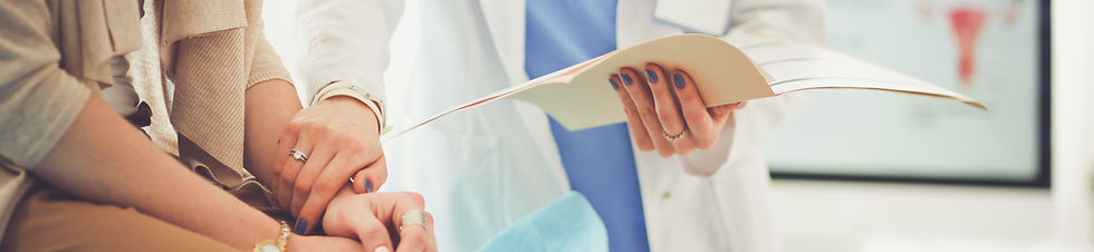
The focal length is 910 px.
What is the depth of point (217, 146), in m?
0.594
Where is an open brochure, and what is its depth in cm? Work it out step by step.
Position in the image: (710, 78)
Opposite edges: (389, 136), (982, 105)
Size in the image = √((982 - 389)² + (136 - 105)²) = 594 px
Actual size ≈ 43.0 cm
Distance from the camera = focal length · actual size / size in the image = 910 · 43.0 / 594 = 65.9 cm
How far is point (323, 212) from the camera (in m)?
0.589
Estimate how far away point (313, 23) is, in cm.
79.6
